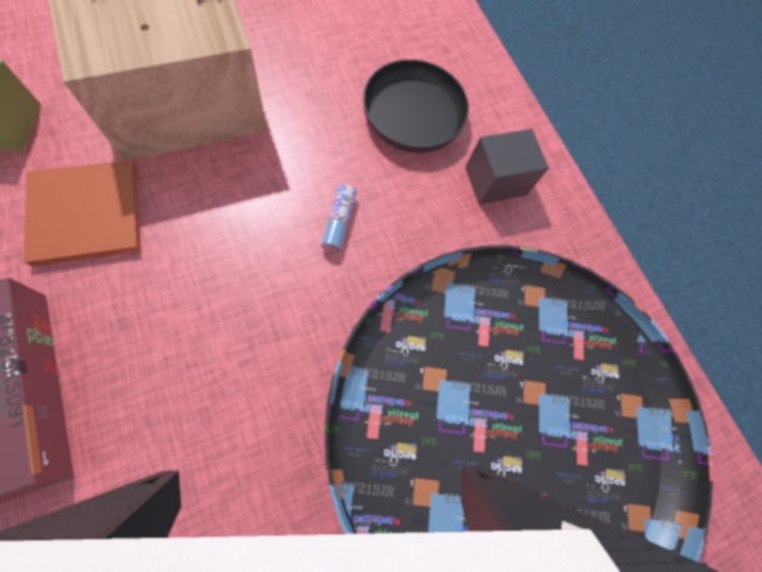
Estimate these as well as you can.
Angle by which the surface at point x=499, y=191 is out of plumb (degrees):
0
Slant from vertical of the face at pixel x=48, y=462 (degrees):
0
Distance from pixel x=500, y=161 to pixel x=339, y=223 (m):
0.124
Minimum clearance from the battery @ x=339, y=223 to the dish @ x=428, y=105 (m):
0.049
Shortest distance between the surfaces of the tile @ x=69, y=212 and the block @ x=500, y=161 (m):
0.249
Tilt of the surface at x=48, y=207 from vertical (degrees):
90
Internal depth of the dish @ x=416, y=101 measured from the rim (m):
0.014
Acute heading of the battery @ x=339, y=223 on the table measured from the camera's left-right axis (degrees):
77
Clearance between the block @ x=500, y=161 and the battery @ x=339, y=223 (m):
0.093
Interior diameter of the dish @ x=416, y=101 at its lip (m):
0.084
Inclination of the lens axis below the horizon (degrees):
70
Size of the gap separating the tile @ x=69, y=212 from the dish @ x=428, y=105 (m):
0.176
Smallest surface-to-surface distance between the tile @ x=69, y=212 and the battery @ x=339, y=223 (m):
0.124
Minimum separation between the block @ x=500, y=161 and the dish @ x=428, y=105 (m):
0.020
